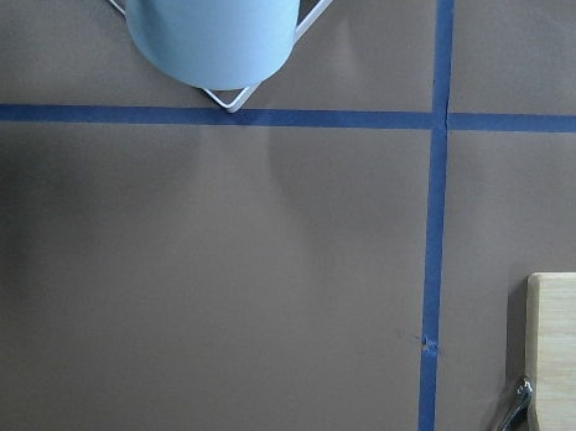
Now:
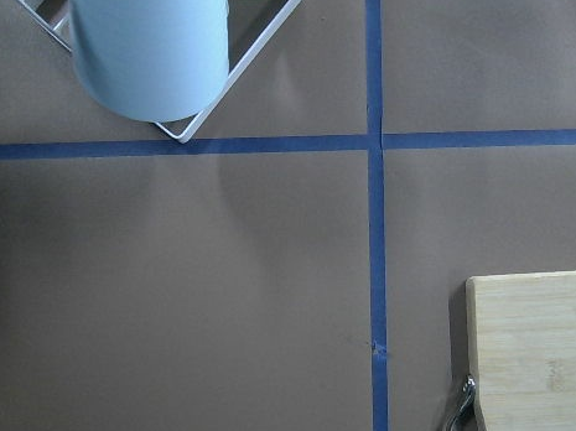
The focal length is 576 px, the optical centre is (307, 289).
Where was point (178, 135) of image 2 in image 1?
[228, 104]
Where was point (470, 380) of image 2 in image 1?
[526, 383]
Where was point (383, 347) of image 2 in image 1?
[434, 343]
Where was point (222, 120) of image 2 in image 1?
[275, 90]
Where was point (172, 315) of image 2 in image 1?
[212, 297]
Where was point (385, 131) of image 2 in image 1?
[452, 110]
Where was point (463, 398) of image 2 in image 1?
[517, 401]
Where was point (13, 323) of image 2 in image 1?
[43, 297]
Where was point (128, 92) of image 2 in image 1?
[189, 54]
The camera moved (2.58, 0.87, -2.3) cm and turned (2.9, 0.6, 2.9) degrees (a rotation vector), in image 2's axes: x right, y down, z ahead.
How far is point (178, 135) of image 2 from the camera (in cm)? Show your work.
In image 1: (228, 104)
Lens distortion: small
With the camera's turn undone = (228, 104) rotated by (-2.9, -0.6, -2.9) degrees = (215, 140)
Parallax in x = 215 − 178 = 37 px
Pixels from centre = 215 − 307 = -92 px
Depth = (focal length × move right − pixels from centre × move ahead) / parallax = (576 × 2.58 − (-92) × (-2.3)) / 37 = (1486.08 − 211.6) / 37 = 1274.48 / 37 = 34.4 cm
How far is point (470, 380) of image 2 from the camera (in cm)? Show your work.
In image 1: (526, 383)
Lens distortion: small
With the camera's turn undone = (526, 383) rotated by (-2.9, -0.6, -2.9) degrees = (526, 402)
Parallax in x = 526 − 470 = 56 px
Pixels from centre = 526 − 307 = 219 px
Depth = (focal length × move right − pixels from centre × move ahead) / parallax = (576 × 2.58 − 219 × (-2.3)) / 56 = (1486.08 − (-503.7)) / 56 = 1989.78 / 56 = 35.5 cm
